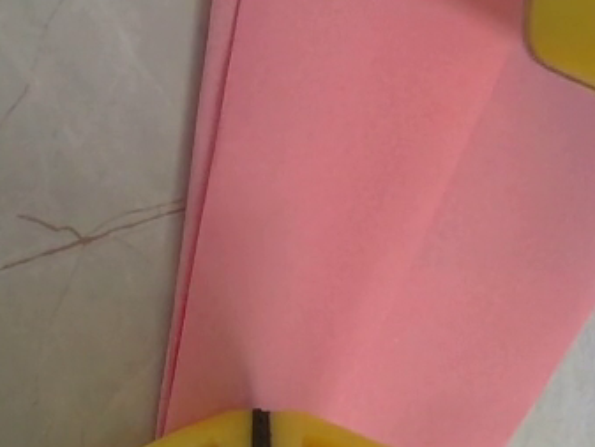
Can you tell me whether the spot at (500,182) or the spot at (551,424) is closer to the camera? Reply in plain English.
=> That's the spot at (500,182).
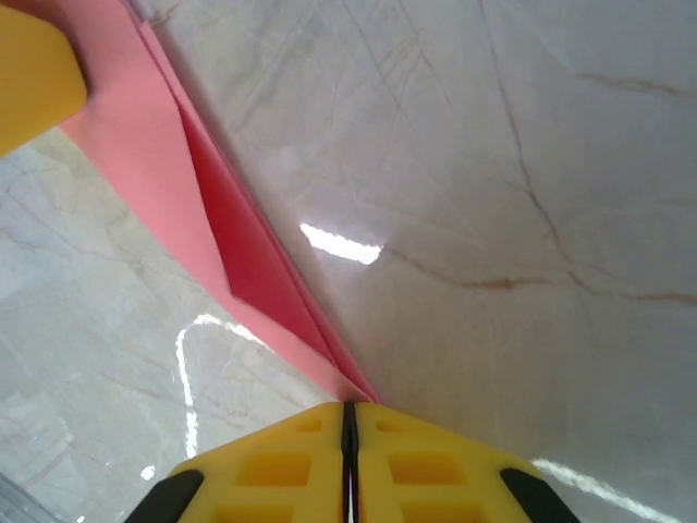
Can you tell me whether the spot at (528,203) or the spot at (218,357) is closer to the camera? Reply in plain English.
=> That's the spot at (528,203).
